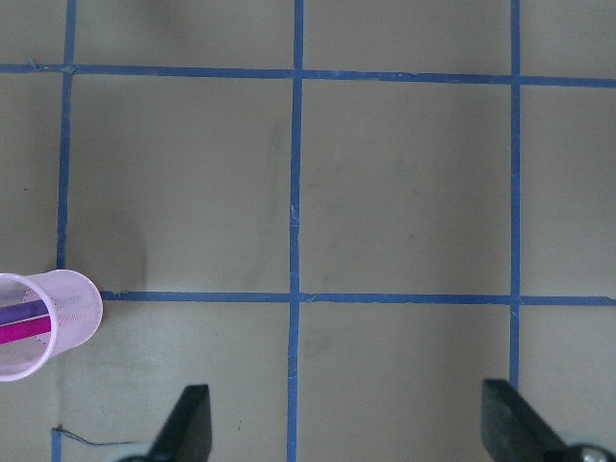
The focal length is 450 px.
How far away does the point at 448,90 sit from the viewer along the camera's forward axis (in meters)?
0.484

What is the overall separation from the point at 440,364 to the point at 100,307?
0.363 m

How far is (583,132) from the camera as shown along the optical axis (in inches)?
19.19

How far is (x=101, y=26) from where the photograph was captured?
18.66 inches

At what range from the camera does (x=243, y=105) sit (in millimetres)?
477

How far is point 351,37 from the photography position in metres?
0.482

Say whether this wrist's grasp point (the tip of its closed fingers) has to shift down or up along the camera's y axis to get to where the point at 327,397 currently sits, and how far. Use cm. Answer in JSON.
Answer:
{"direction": "down", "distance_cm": 11.9}

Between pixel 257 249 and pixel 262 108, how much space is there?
0.495 feet

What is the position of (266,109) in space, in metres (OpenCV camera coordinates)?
(-0.047, -0.130, 0.478)

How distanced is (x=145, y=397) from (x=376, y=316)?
25.8 cm

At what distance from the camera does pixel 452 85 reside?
1.588 feet

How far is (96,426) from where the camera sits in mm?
467

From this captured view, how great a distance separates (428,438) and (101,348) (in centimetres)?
35.9

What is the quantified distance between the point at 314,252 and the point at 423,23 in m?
0.275

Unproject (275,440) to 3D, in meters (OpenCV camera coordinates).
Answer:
(-0.036, 0.221, 0.473)

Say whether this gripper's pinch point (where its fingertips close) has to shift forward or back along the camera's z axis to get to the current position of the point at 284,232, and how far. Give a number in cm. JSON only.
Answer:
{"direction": "forward", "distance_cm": 31.6}

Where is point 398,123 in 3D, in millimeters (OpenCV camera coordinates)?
(96, -116, 482)

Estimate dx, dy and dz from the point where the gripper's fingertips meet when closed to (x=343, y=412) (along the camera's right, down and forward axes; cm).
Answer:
(2.3, 13.5, 31.5)

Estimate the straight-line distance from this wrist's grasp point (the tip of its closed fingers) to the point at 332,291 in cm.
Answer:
31.7

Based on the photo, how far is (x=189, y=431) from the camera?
0.397ft

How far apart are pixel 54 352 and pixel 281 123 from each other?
0.306 meters

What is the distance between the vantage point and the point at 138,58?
475mm
